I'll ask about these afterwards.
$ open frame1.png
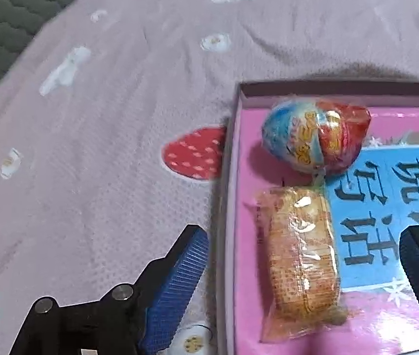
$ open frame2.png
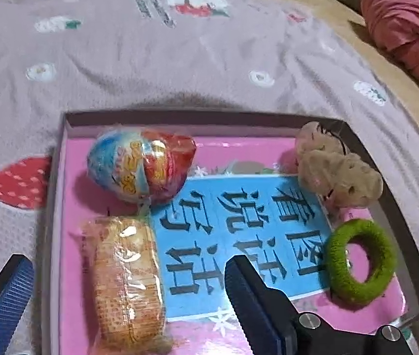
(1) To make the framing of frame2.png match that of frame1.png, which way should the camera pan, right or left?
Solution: Left
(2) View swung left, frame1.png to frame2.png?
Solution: No
